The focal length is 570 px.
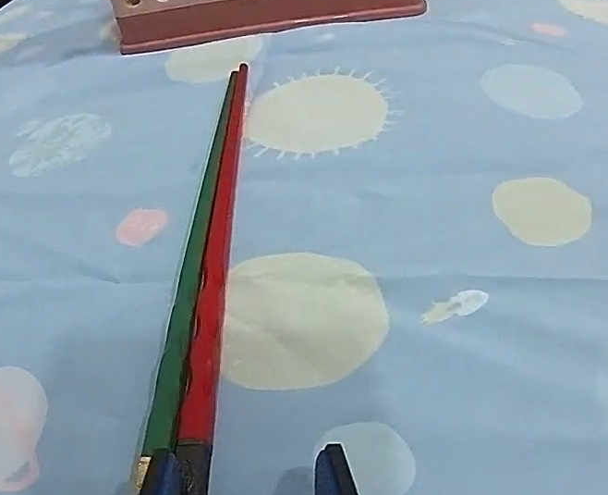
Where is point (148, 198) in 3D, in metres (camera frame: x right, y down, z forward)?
(-0.058, -0.019, 0.210)

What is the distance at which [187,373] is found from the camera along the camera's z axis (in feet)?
0.484

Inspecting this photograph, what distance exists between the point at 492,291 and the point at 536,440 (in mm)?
49

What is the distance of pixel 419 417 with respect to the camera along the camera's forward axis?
5.30 inches

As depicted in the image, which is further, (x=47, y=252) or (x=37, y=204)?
(x=37, y=204)

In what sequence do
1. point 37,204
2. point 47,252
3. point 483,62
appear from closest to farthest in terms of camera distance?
point 47,252, point 37,204, point 483,62

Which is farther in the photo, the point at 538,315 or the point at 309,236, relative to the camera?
the point at 309,236

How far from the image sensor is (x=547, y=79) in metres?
0.250

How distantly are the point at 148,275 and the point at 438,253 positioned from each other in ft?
0.302

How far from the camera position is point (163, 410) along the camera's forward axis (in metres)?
0.140

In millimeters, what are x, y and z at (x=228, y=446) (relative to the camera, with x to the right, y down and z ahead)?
(-18, 48, 133)

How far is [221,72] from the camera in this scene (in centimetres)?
28.0

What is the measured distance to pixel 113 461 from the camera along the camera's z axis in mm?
132

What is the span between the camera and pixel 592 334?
14.6cm

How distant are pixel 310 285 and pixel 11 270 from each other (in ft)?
0.364

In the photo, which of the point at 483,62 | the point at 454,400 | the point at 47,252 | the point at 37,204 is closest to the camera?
the point at 454,400

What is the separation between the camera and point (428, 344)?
0.150 meters

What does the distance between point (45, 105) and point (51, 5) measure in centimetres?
24.1

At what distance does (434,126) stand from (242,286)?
0.108 metres

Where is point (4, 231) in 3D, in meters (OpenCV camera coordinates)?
(-0.120, -0.009, 0.208)

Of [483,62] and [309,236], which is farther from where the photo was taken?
[483,62]

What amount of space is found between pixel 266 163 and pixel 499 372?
11.8 cm

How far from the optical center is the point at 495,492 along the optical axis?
0.387ft
